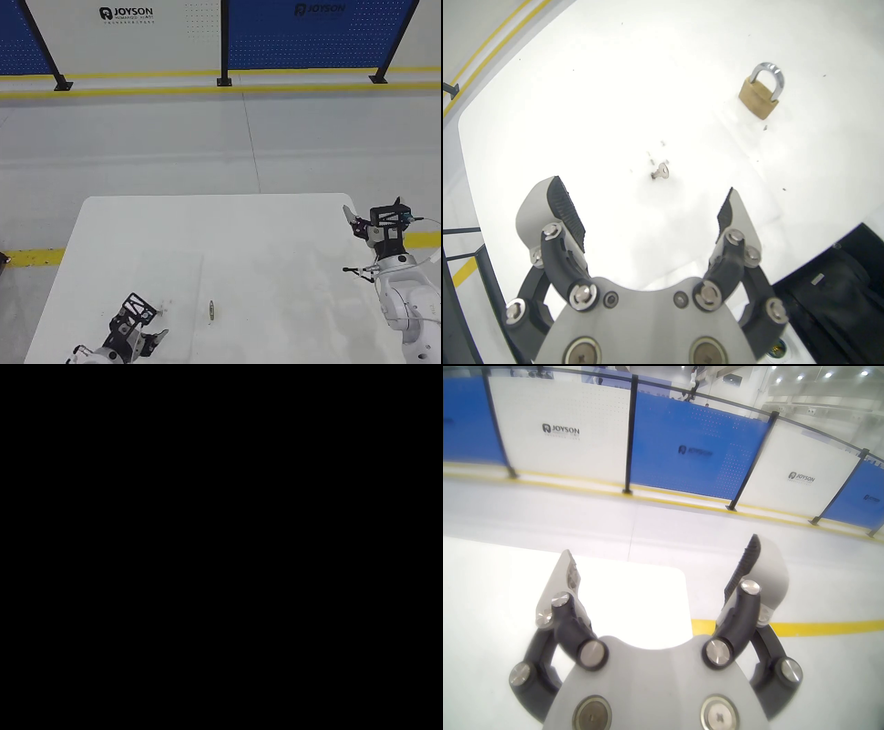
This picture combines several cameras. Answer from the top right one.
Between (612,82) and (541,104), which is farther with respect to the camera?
(541,104)

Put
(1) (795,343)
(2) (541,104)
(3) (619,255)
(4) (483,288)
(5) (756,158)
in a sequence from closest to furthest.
1. (5) (756,158)
2. (3) (619,255)
3. (2) (541,104)
4. (1) (795,343)
5. (4) (483,288)

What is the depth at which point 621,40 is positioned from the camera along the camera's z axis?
0.875 ft

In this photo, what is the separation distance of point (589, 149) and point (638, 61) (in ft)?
0.52

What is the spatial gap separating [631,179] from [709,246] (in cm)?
13.0

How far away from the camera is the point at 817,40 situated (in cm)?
19.3

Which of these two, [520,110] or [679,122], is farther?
[520,110]

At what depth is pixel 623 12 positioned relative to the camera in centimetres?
27.5

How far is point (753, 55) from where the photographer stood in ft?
0.69

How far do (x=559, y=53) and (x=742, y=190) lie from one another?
15.57 inches

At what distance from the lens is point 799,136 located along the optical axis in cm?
18.5

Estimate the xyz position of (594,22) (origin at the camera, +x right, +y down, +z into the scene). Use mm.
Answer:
(-106, -299, 286)

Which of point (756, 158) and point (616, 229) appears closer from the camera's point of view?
point (756, 158)

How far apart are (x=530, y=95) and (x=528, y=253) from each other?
0.28 meters

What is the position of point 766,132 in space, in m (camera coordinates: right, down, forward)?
(0.139, -0.062, 0.194)

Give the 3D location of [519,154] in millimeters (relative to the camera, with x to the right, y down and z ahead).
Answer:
(-237, -53, 286)

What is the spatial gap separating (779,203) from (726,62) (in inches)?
7.78

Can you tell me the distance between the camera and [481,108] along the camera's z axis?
0.34 metres

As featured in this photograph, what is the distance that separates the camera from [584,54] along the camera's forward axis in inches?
11.08

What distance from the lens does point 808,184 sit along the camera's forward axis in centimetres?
17.6

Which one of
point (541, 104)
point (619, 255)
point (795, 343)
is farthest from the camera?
point (795, 343)

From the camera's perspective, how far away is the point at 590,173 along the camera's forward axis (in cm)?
24.3

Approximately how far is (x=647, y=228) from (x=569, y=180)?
14.3 cm
